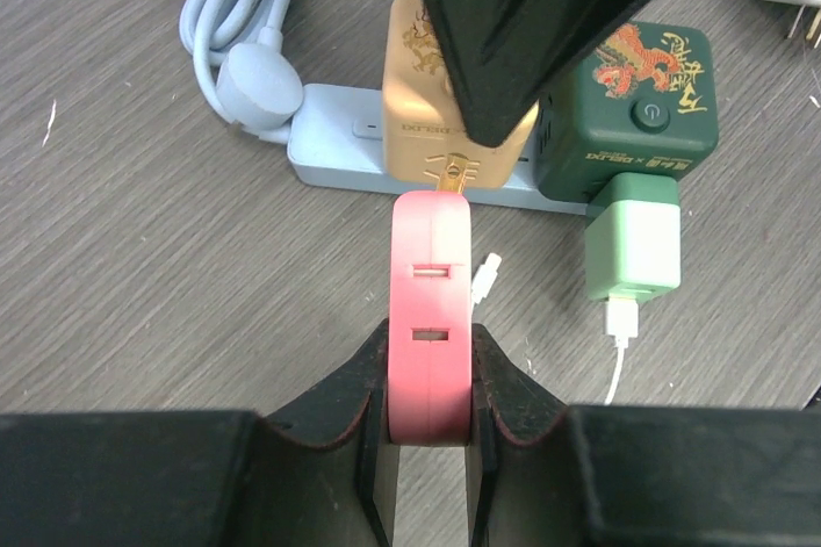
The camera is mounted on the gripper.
1. Which way must the camera pan, left or right, for the dark green dragon cube socket to leave the frame without ever passing the middle?
1: right 2: left
2
2. Should someone behind the camera, looking the same way, grab the dark green dragon cube socket with their left or right hand to avoid reaching across their body?
1: right 2: left
1
3. Which is nearer to bumping into the bottom border of the picture: the light green plug or the dark green dragon cube socket?
1: the light green plug 2: the dark green dragon cube socket
1
